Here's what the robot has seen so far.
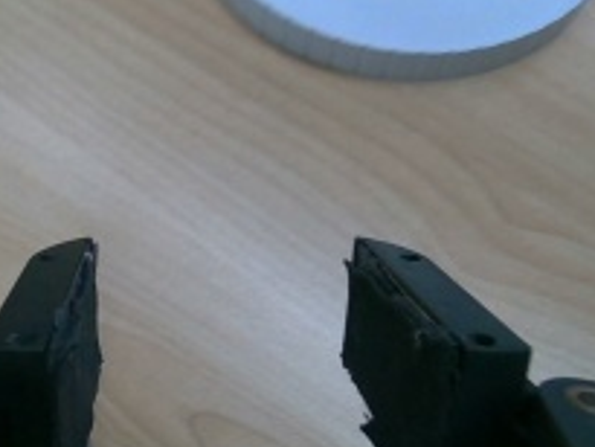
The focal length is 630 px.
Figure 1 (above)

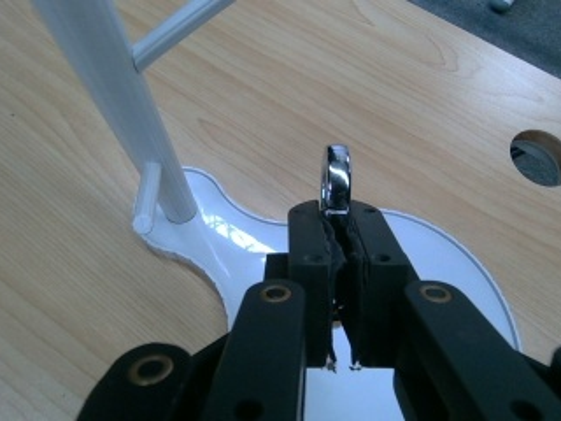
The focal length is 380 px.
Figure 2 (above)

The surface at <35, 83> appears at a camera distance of 29.2cm.
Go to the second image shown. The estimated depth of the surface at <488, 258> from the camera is 24.9cm.
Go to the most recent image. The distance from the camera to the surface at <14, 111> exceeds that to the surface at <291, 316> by 21.6cm.
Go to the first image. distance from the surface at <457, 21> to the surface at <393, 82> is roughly 3.1cm
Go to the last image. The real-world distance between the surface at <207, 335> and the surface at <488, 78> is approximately 29.5cm.
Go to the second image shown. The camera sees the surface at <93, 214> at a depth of 25.4cm.
